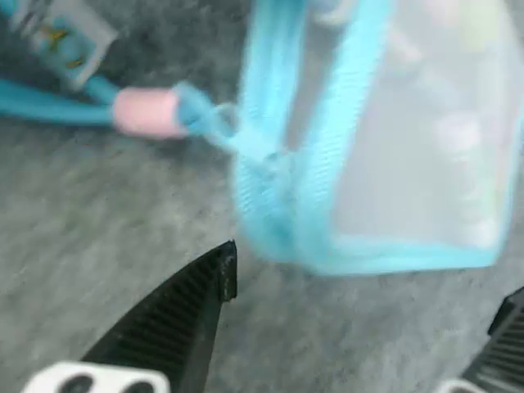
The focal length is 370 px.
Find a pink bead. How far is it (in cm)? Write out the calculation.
Pixel: (146, 111)
Opposite edges: (113, 112), (175, 114)
Size in pixels = √((175 − 113)² + (114 − 112)²) = 62 px
Physical size ≈ 2.6 cm
Depth = focal length × physical size ÷ size in pixels = 370 × 2.6 ÷ 62 = 15.5 cm
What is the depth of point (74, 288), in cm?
14.5
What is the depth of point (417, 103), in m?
0.220
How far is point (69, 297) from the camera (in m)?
0.144
